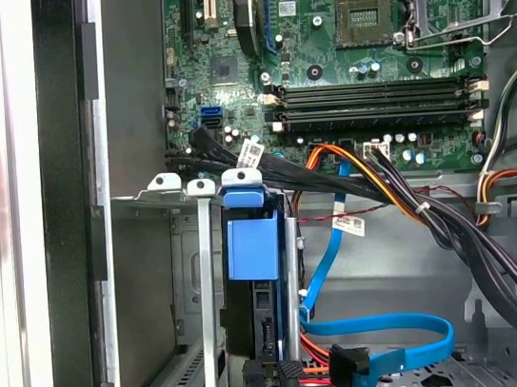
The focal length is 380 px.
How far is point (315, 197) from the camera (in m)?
0.308
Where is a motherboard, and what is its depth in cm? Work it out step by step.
Position in the image: (288, 75)
Endpoints: (167, 85), (487, 85)
Size in pixels = 487 - 167 = 320 px
Physical size ≈ 23.7 cm
Depth = focal length × physical size / size in pixels = 380 × 23.7 / 320 = 28.1 cm
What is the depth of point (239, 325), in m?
0.169
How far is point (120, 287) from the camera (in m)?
0.210
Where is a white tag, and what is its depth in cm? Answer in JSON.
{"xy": [251, 151], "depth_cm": 23.0}
